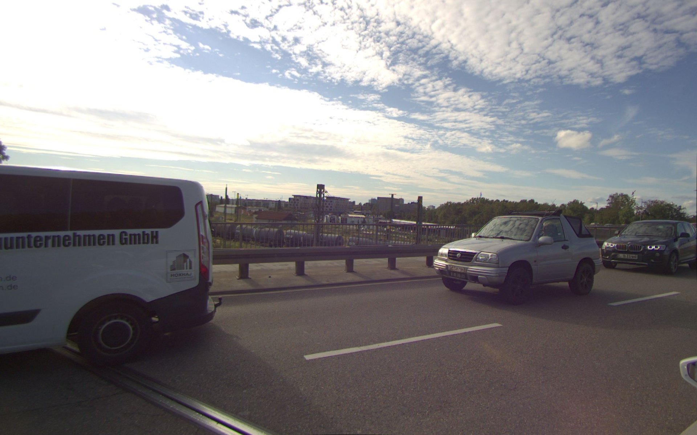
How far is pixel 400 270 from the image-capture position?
30.7 ft

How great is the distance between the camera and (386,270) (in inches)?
367

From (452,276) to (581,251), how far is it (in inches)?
108

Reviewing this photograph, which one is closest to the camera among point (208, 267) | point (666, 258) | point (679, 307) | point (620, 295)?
point (208, 267)

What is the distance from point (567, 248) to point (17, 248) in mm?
8502

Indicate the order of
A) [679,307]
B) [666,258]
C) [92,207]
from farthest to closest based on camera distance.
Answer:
[666,258], [679,307], [92,207]

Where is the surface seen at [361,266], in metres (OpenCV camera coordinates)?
(0.26, 1.20, 9.50)

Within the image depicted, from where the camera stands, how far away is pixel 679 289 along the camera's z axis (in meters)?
8.06

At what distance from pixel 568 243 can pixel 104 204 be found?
7977 mm

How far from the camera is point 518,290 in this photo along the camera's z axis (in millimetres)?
6599

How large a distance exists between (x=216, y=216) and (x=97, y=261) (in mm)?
1232

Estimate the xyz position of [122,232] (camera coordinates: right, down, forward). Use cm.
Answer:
(-230, 12, 359)

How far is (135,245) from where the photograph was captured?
3.66m

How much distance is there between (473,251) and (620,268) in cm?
784

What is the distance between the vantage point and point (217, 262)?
166 inches

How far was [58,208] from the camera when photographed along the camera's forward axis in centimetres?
351

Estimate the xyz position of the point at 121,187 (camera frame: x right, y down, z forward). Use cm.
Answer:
(-233, -32, 363)

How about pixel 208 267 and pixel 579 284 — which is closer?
pixel 208 267

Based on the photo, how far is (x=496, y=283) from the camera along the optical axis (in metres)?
6.81

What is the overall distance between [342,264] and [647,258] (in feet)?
31.3

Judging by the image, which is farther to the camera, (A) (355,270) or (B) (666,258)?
(B) (666,258)

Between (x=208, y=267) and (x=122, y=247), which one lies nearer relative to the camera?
(x=122, y=247)

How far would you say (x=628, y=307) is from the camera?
6.32m
